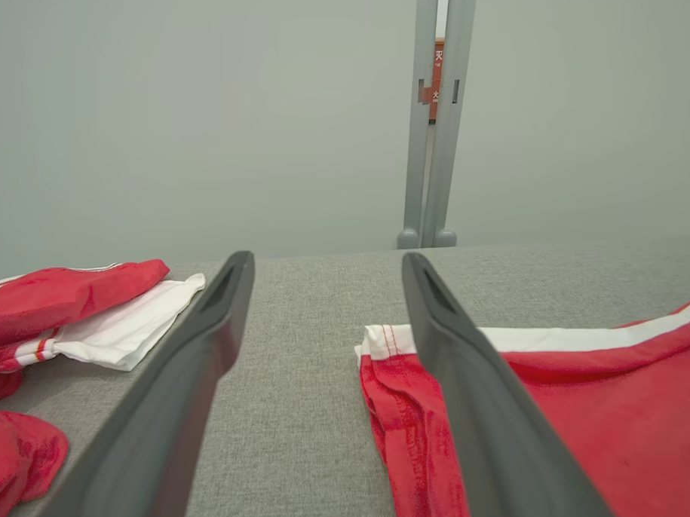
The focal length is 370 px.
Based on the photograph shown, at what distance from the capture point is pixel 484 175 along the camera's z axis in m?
0.651

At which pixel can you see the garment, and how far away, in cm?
(648, 422), 18.5 cm

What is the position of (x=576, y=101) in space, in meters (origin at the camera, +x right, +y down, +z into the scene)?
(0.369, -0.252, 0.596)

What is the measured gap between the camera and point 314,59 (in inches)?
21.25

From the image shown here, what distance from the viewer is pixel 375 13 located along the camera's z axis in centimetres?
51.9

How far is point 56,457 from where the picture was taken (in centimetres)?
18.7

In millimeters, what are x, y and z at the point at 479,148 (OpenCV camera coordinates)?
(226, -186, 625)

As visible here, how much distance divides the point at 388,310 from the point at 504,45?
483 millimetres

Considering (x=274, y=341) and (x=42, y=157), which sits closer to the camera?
(x=274, y=341)

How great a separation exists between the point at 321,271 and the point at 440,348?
277mm

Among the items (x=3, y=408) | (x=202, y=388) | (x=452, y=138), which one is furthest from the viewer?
(x=452, y=138)

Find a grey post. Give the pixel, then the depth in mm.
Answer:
(449,120), 600 mm

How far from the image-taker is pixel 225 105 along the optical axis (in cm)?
55.9

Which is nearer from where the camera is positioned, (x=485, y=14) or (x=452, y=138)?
(x=485, y=14)

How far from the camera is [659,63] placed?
57.8cm

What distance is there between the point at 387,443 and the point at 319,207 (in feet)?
1.687

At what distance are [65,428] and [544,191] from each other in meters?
0.735

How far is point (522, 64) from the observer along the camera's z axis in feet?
1.846

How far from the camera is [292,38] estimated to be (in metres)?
0.522
